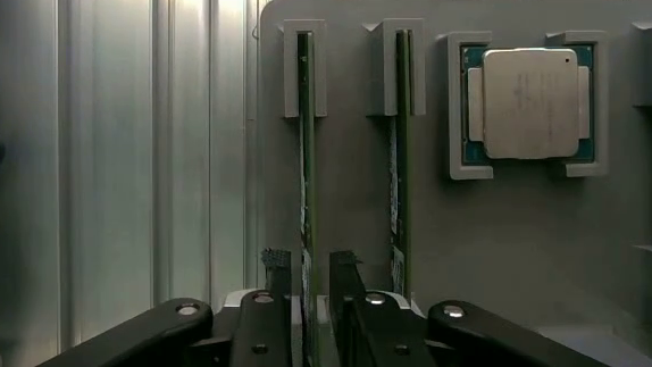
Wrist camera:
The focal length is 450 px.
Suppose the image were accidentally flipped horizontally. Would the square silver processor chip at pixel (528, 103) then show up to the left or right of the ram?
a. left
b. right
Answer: a
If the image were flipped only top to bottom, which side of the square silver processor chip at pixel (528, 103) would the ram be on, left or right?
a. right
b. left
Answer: b
